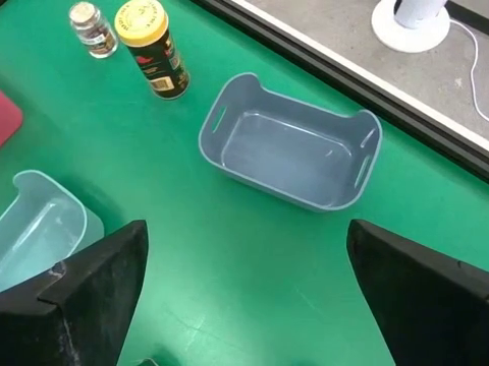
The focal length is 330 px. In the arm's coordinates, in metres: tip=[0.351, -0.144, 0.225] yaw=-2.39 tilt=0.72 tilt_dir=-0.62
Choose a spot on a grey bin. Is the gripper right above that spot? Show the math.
Grey bin: pixel (292, 143)
Spot straight below the gripper: (276, 279)
Offset right in the image ≈ 0.024 m
Offset up in the image ≈ 0.142 m
Image right, in the arm's axes = (cos(yaw), sin(yaw)) = (cos(-2.39), sin(-2.39)) = (-0.731, -0.683)
Image up, in the arm's axes = (-sin(yaw), cos(yaw)) = (0.683, -0.731)
Move = offset right · image right + offset up · image up = 0.024 · (-0.731, -0.683) + 0.142 · (0.683, -0.731) = (0.079, -0.120) m
Target = tip + move = (0.351, -0.144) + (0.079, -0.120) = (0.430, -0.264) m
Length of the move = √(0.079² + (-0.120)²) = 0.144 m
Lined up (within 0.02 m)? 0.144 ≥ 0.02, so no
